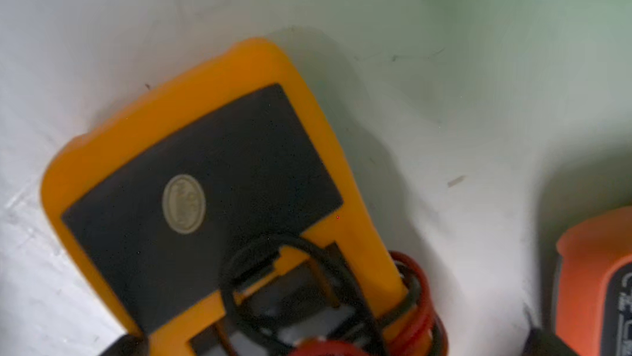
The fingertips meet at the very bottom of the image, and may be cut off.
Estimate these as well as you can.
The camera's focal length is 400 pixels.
Laterally, the yellow multimeter near 207,195 lies away from the gripper tips by thirty millimetres left.
The approach-axis offset between the TCP and the yellow multimeter near 207,195 is eleven millimetres.
To line the gripper up with the yellow multimeter near 207,195 in its own frame, it must move thirty-four millimetres up.
